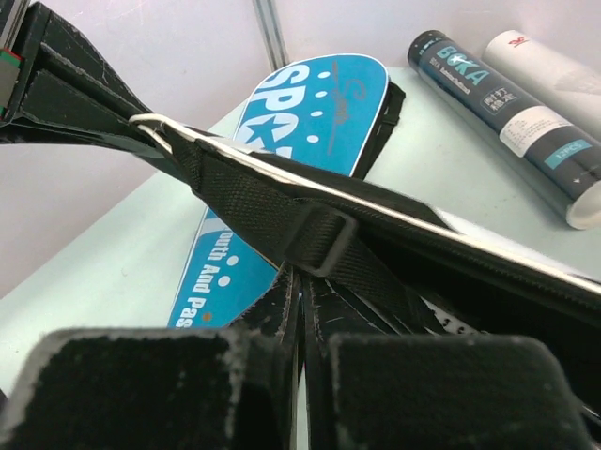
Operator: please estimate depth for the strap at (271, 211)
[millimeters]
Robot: 136 mm
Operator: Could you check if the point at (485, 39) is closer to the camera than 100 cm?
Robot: yes
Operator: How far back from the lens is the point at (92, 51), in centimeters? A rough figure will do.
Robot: 18 cm
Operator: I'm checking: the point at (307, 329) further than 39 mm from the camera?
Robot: yes
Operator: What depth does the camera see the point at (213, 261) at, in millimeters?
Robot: 368 mm
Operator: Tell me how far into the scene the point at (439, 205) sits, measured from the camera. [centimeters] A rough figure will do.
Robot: 40 cm
